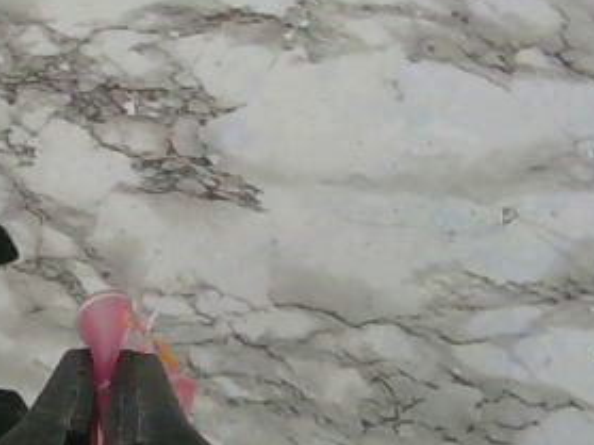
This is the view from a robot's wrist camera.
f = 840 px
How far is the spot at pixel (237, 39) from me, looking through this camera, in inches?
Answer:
16.8
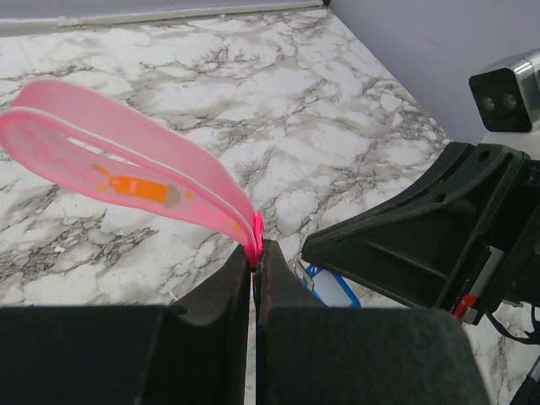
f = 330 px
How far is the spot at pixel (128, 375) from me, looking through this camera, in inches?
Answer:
1.1
